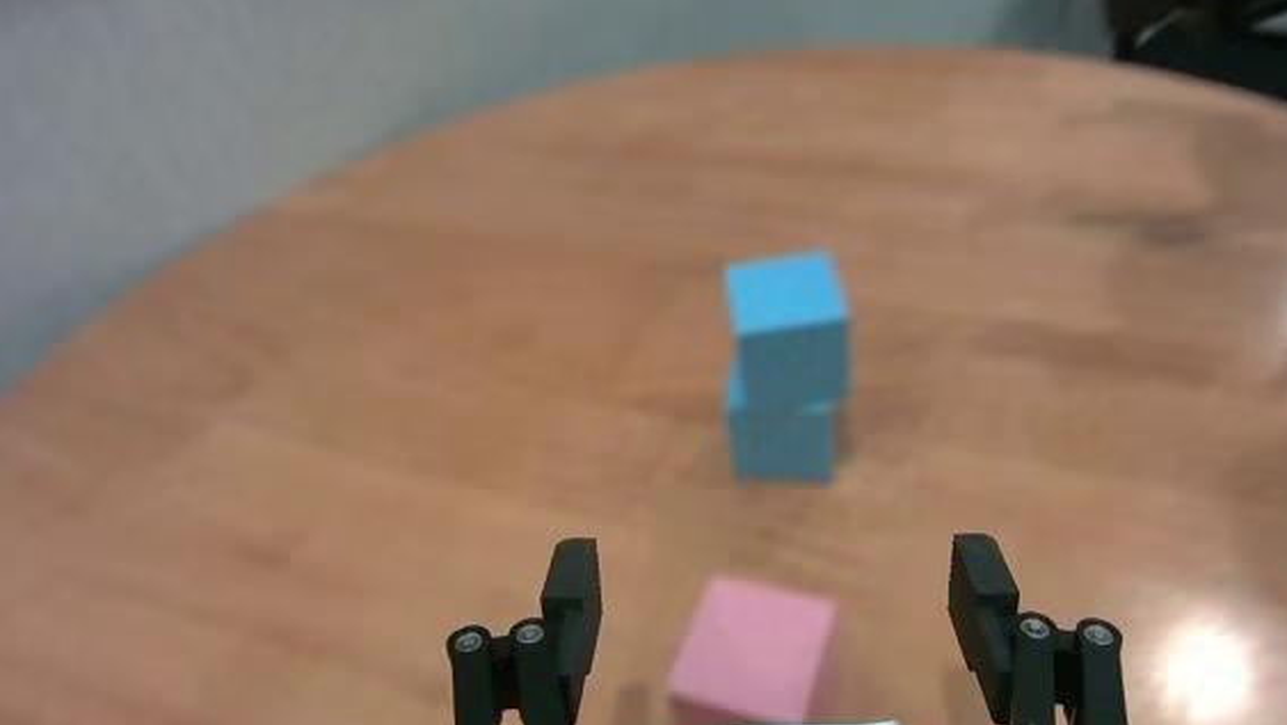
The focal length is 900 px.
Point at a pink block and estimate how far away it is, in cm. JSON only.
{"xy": [753, 652], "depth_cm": 18.9}
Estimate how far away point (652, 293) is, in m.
0.35
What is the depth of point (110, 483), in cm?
29.9
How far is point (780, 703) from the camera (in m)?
0.18
